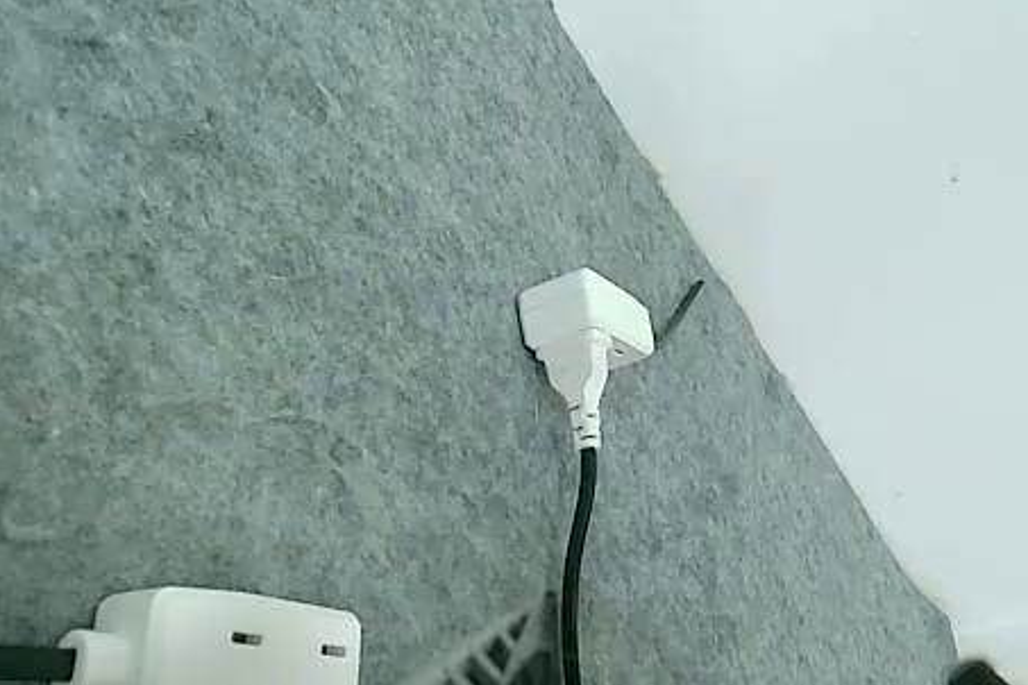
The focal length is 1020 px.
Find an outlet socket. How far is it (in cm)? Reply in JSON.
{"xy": [230, 674], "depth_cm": 18.1}
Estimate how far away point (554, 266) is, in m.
0.372
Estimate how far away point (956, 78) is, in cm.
44.5
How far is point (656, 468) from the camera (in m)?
0.395
